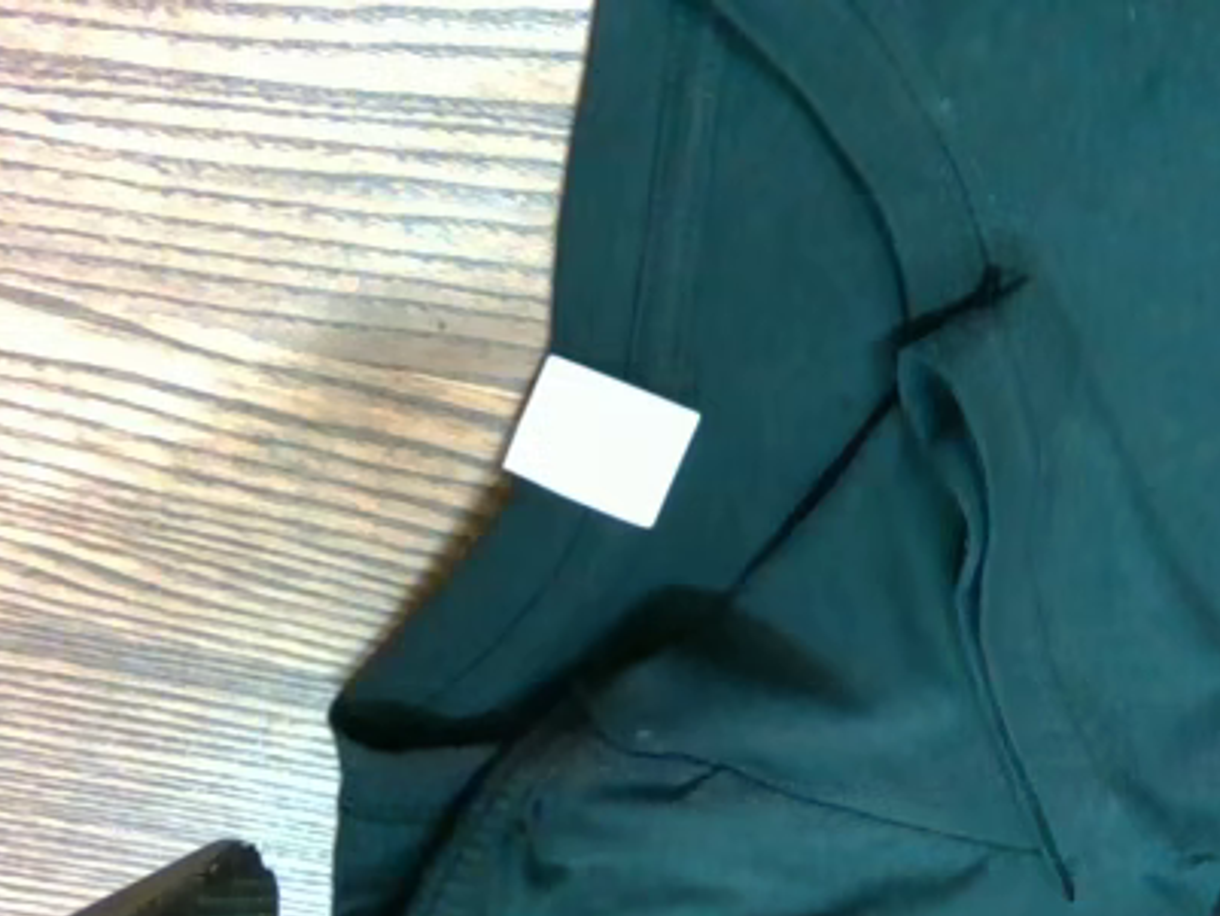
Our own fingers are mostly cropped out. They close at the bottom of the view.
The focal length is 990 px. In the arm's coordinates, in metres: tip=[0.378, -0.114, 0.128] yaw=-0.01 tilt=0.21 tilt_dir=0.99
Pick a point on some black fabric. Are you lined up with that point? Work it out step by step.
Black fabric: pixel (1166, 573)
Spot straight below the gripper: (678, 532)
Error right in the picture ≈ 0.118 m
Error up in the picture ≈ -0.011 m
Picture right, in the arm's axes = (cos(yaw), sin(yaw)) = (cos(-0.01), sin(-0.01)) = (1.000, -0.010)
Picture up, in the arm's axes = (-sin(yaw), cos(yaw)) = (0.010, 1.000)
Move = error right · picture right + error up · picture up = 0.118 · (1.000, -0.010) + (-0.011) · (0.010, 1.000) = (0.118, -0.012) m
New position = tip + move = (0.378, -0.114) + (0.118, -0.012) = (0.496, -0.126) m
Length of the move = √(0.118² + (-0.012)²) = 0.119 m
Lined up (within 0.02 m)? 0.119 ≥ 0.02, so no
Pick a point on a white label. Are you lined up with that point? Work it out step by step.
White label: pixel (600, 442)
Spot straight below the gripper: (678, 532)
Error right in the picture ≈ -0.016 m
Error up in the picture ≈ 0.022 m
Picture right, in the arm's axes = (cos(yaw), sin(yaw)) = (cos(-0.01), sin(-0.01)) = (1.000, -0.010)
Picture up, in the arm's axes = (-sin(yaw), cos(yaw)) = (0.010, 1.000)
Move = error right · picture right + error up · picture up = -0.016 · (1.000, -0.010) + 0.022 · (0.010, 1.000) = (-0.016, 0.022) m
New position = tip + move = (0.378, -0.114) + (-0.016, 0.022) = (0.362, -0.092) m
Length of the move = √((-0.016)² + 0.022²) = 0.027 m
Lined up (within 0.02 m)? 0.027 ≥ 0.02, so no
